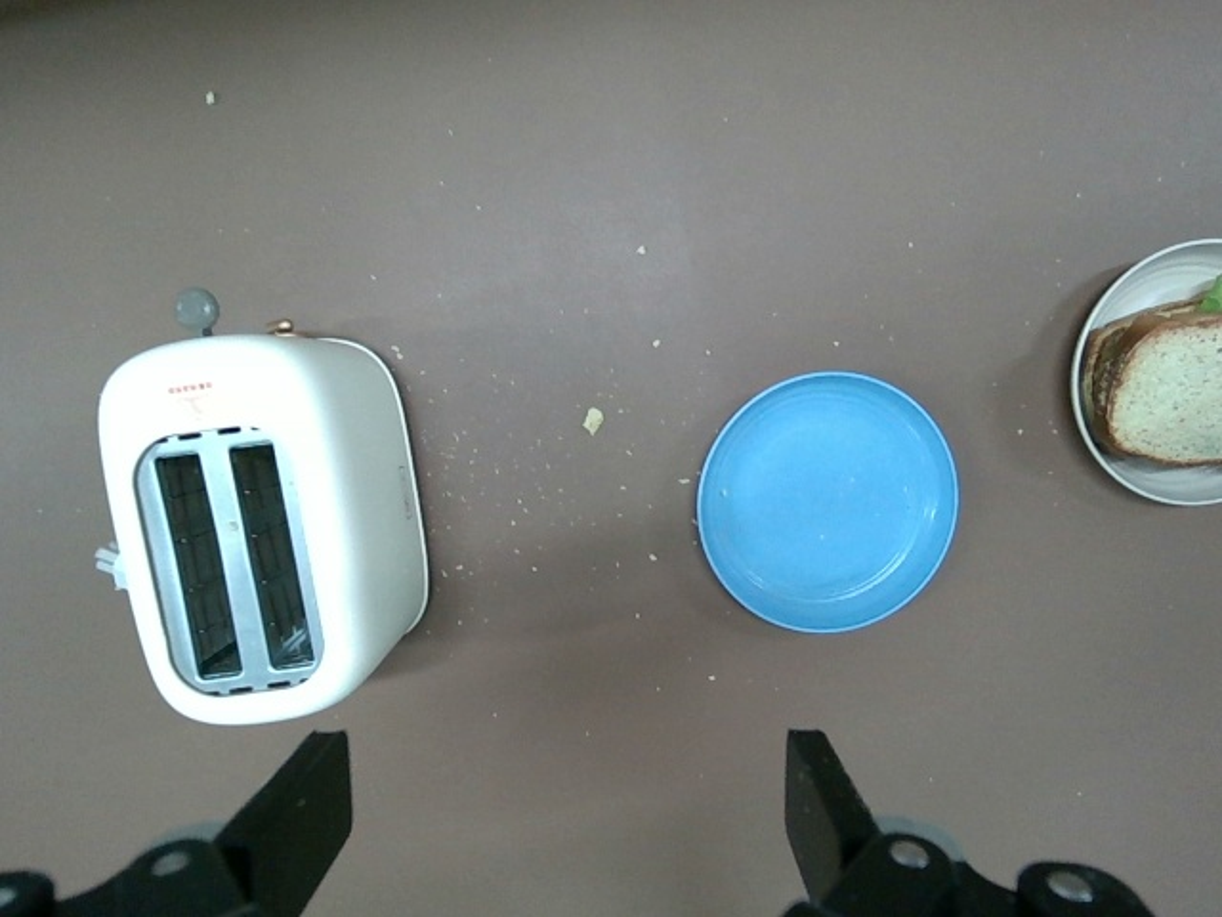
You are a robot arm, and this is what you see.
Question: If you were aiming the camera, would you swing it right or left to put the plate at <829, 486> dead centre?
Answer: Right.

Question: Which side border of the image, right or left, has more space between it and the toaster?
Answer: Right.

